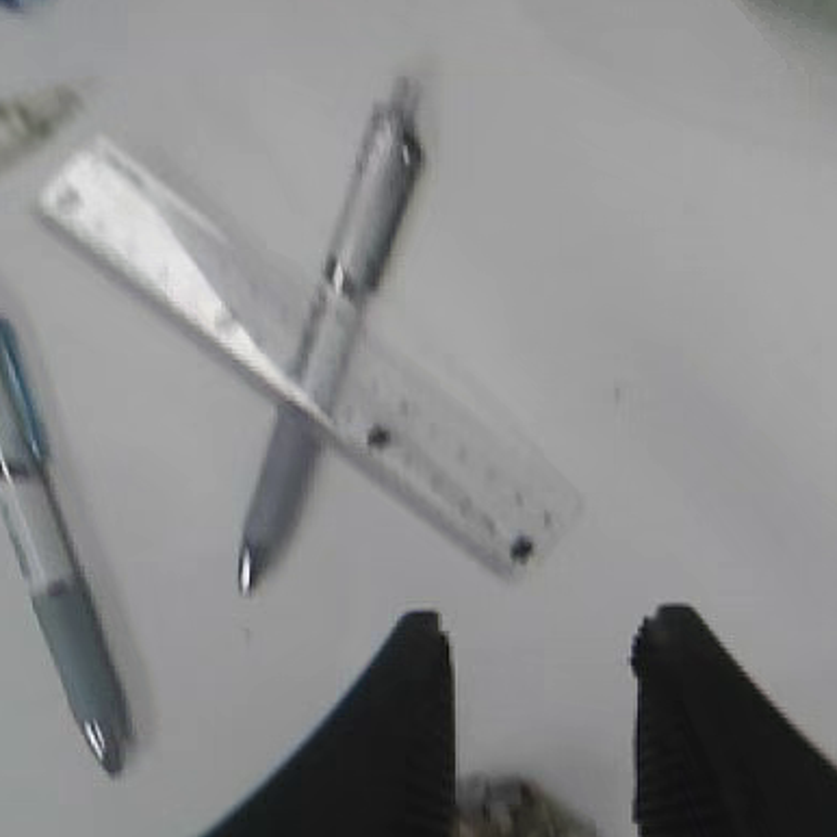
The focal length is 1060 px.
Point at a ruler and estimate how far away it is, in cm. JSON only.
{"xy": [460, 469], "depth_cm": 28.6}
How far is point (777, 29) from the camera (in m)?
0.283
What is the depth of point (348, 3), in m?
0.290
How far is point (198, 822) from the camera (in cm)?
29.7
